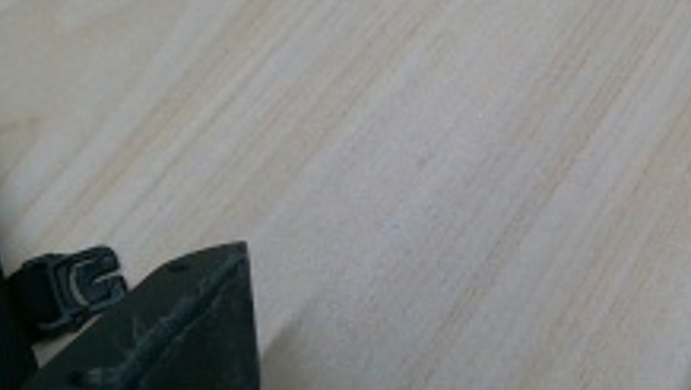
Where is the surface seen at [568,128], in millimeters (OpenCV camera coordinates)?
(41, -12, 122)

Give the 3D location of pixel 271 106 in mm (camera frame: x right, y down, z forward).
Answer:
(-13, -16, 134)

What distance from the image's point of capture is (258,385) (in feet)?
0.342

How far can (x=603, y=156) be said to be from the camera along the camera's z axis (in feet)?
0.386

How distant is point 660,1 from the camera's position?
134 mm

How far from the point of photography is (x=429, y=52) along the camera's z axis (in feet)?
0.444

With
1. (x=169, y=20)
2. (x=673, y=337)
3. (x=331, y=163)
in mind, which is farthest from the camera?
(x=169, y=20)

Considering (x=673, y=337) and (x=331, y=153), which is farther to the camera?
(x=331, y=153)

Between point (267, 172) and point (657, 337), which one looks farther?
point (267, 172)

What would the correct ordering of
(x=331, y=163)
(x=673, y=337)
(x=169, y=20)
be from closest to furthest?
1. (x=673, y=337)
2. (x=331, y=163)
3. (x=169, y=20)

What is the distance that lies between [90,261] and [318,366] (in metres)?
0.040

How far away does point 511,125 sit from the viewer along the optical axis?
124 mm

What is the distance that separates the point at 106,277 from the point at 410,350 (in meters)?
0.050

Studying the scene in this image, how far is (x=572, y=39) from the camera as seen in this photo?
0.434 ft

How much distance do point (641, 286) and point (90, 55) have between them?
113mm

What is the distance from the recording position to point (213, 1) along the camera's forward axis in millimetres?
150

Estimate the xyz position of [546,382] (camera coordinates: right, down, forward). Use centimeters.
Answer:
(3.0, 2.8, 9.9)

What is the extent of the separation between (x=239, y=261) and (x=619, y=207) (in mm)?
64

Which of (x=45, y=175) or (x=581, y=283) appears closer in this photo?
(x=581, y=283)

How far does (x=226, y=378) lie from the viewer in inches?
3.29

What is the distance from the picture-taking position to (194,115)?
135 mm

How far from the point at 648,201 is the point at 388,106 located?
50 millimetres
